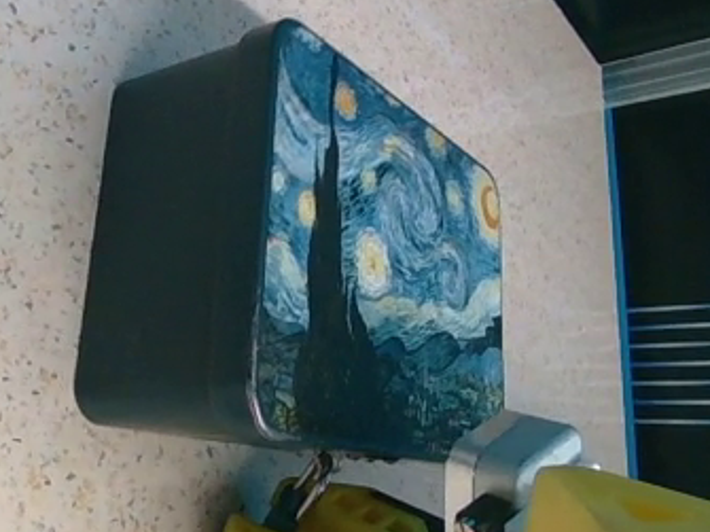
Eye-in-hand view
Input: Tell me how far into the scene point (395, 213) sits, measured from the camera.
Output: Depth: 11.8 in.
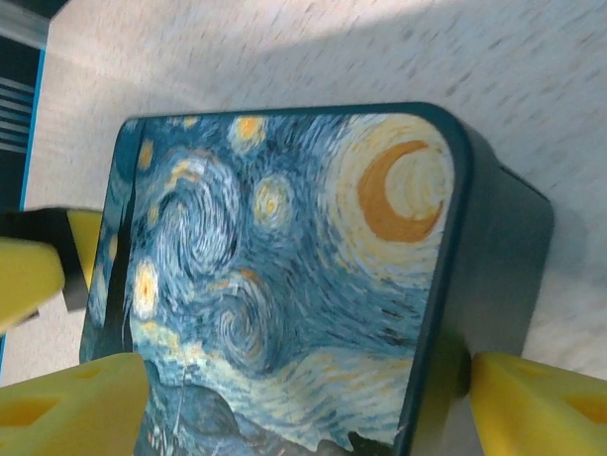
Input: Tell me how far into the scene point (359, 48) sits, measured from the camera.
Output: Depth: 7.4 in.
